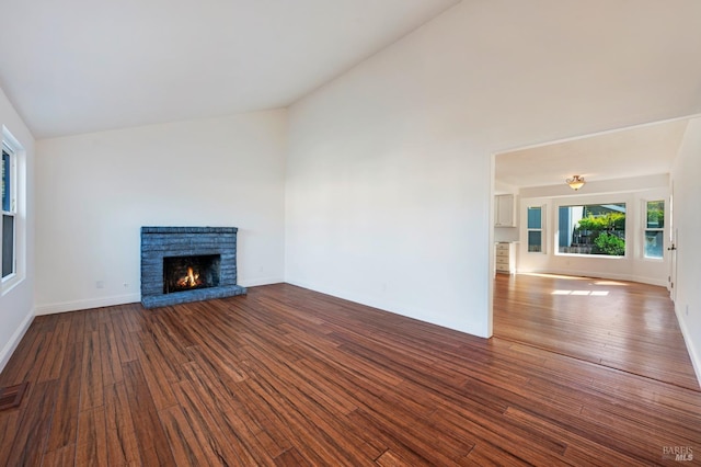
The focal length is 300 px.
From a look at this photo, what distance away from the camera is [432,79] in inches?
145

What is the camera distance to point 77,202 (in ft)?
13.7

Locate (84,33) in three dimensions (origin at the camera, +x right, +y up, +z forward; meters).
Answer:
(-1.82, 1.37, 2.06)

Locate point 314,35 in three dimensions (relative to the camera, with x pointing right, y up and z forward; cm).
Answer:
(-41, 225, 344)

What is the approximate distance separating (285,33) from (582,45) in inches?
109

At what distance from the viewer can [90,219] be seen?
4.29 meters

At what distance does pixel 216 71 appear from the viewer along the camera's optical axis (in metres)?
3.45

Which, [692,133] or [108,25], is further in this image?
[692,133]

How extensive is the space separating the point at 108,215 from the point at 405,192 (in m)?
4.32

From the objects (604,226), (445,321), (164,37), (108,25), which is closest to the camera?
(108,25)

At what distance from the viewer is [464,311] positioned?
339cm

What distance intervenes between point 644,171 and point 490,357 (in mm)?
6873

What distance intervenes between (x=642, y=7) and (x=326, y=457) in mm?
3705

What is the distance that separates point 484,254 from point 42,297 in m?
5.54

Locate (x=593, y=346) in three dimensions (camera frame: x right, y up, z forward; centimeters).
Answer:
(243, -114, 303)

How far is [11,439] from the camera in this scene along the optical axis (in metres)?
1.66

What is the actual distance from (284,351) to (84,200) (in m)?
3.75

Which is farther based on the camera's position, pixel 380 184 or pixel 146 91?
pixel 380 184

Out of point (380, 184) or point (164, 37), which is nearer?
point (164, 37)

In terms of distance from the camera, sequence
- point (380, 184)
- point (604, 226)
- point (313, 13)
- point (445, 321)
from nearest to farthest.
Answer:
point (313, 13), point (445, 321), point (380, 184), point (604, 226)

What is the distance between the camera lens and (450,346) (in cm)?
298

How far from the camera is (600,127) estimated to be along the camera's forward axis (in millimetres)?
2475

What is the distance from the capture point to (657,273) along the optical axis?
6844mm
